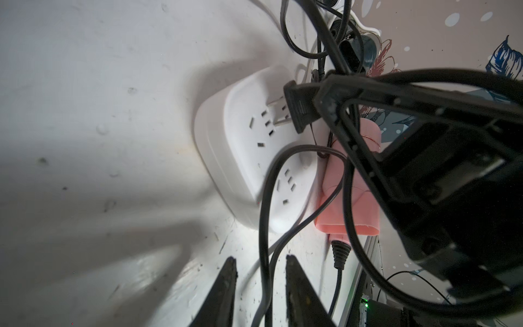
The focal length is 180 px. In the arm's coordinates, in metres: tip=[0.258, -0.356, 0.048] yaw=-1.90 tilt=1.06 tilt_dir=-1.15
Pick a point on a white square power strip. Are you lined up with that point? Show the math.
White square power strip: at (242, 135)
Spot straight below the gripper: (217, 251)
Offset right in the image: about -0.013 m (measured in the arm's xy plane; from this camera angle, the point appears right of the landing spot)
Offset up in the image: about 0.061 m
Image right, in the arm's axes = (cos(yaw), sin(yaw)) = (cos(-1.90), sin(-1.90)) = (-0.323, -0.946)
Image up, in the arm's axes = (-sin(yaw), cos(yaw)) = (0.946, -0.323)
Move = offset right * image right + offset up * image up = -0.013 * (-0.323, -0.946) + 0.061 * (0.946, -0.323) = (0.062, -0.007) m
Goal = tip + move = (0.258, -0.356) + (0.062, -0.007) = (0.320, -0.363) m
Length of the move = sqrt(0.062^2 + (-0.007)^2) = 0.062 m
Lined up (within 0.02 m)? 0.062 >= 0.02, so no
